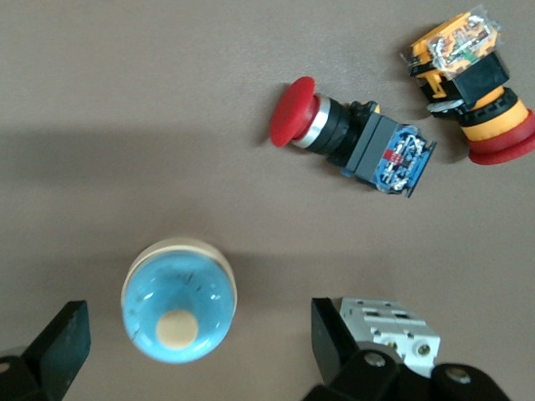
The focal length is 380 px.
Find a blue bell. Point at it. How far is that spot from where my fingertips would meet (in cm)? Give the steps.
Where the fingertips would meet: at (199, 305), depth ~ 16.4 cm
Blue bell: at (178, 301), depth ~ 18.5 cm
Ahead = object depth - fingertip depth = 18.5 - 16.4 = 2.1 cm
Right of the fingertips ~ -1.2 cm
Down from the fingertips ~ 0.6 cm
Total distance = sqrt(ahead**2 + right**2 + down**2) = sqrt(2.1**2 + (-1.2)**2 + 0.6**2) = 2.5 cm
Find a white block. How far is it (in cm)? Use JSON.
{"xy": [391, 324], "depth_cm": 20.0}
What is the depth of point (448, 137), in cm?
22.0
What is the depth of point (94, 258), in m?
0.216
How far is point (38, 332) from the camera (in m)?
0.219
